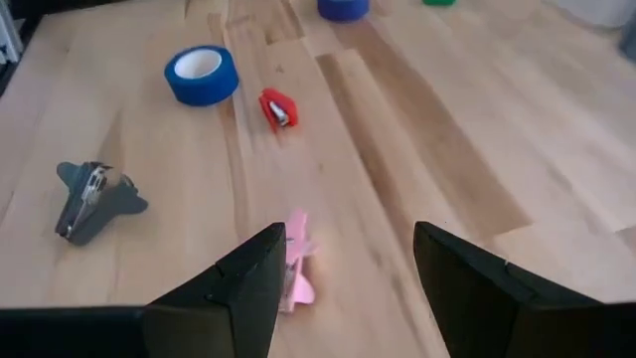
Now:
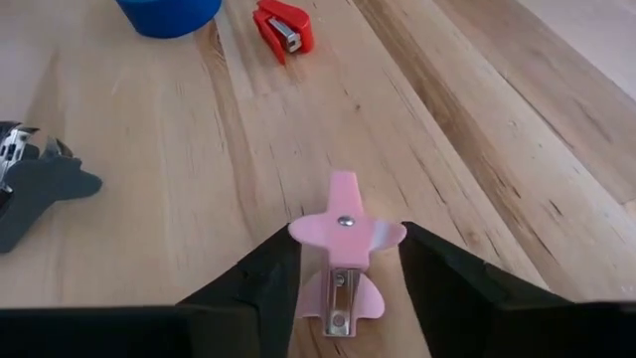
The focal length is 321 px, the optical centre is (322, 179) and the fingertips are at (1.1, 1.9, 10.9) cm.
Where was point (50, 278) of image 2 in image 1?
[110, 267]
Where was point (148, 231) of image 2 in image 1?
[176, 240]
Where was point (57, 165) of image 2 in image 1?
[123, 191]
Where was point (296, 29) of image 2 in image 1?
[286, 111]
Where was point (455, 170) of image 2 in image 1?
[375, 212]
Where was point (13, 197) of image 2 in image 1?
[92, 210]
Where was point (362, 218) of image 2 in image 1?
[302, 235]
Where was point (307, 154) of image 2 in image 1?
[283, 198]
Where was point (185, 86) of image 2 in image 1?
[207, 142]
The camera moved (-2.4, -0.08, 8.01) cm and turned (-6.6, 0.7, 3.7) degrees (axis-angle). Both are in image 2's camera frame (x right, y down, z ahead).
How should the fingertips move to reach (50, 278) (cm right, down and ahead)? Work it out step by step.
In image 1: (110, 267)
Lens distortion: small
Corrected for the turn = (110, 267) rotated by (6.6, -0.7, -3.7) degrees = (115, 242)
Shift in x = 115 - 50 = 65 px
Pixels from centre = 115 - 322 = -207 px
Depth = (focal length × move right - pixels from centre × move ahead) / shift = (321 × (-2.4) - (-207) × 8.01) / 65 = (-770.4 - (-1658.07)) / 65 = 887.67 / 65 = 13.7 cm
Right of the camera ≈ -11.8 cm
Down from the camera ≈ 4.3 cm
From the fingertips = (right, down, depth) - fingertips = (-11.8, 4.3, 13.7) - (1.1, 1.9, 10.9) = (-12.9, 2.4, 2.8) cm
Between the fingers? no
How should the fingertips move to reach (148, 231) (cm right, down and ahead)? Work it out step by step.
In image 1: (176, 240)
Lens distortion: small
Corrected for the turn = (176, 240) rotated by (6.6, -0.7, -3.7) degrees = (177, 212)
Shift in x = 177 - 148 = 29 px
Pixels from centre = 177 - 322 = -145 px
Depth = (focal length × move right - pixels from centre × move ahead) / shift = (321 × (-2.4) - (-145) × 8.01) / 29 = (-770.4 - (-1161.45)) / 29 = 391.05 / 29 = 13.5 cm
Right of the camera = (x - centre x) × depth / focal length = (148 - 322) × 13.5 / 321 = -7.3 cm
Down from the camera = (y - centre y) × depth / focal length = (231 - 179) × 13.5 / 321 = 2.2 cm
From the fingertips = (right, down, depth) - fingertips = (-7.3, 2.2, 13.5) - (1.1, 1.9, 10.9) = (-8.4, 0.3, 2.6) cm
Between the fingers? no
